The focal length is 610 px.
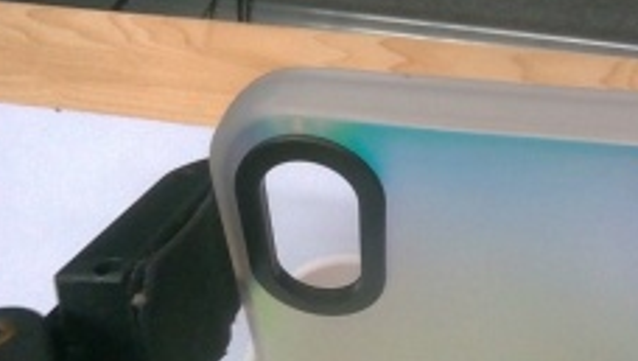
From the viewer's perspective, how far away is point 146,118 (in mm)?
359

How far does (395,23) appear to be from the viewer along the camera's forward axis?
4.207 ft

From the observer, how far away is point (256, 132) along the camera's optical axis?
0.067 meters

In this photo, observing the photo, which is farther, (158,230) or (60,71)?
(60,71)

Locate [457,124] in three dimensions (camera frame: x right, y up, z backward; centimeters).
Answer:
(1.5, 0.6, -6.2)

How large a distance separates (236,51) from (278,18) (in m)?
1.005

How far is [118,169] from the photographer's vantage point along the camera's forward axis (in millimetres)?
313

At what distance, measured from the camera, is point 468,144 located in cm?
6.2

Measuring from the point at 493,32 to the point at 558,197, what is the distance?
1249 mm

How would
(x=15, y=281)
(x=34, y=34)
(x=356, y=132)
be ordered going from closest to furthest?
1. (x=356, y=132)
2. (x=15, y=281)
3. (x=34, y=34)

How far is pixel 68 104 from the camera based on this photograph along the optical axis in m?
0.374

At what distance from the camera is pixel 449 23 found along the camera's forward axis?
1262mm

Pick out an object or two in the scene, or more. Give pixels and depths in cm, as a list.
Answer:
- frosted phone case (510, 298): 7.4 cm

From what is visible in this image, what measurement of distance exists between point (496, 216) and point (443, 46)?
1.010ft

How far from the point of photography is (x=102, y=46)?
0.398 metres

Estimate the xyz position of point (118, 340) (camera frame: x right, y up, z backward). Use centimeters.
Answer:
(-2.1, -1.7, -7.1)

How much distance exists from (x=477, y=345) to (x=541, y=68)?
0.291 metres

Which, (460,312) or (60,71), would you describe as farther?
(60,71)
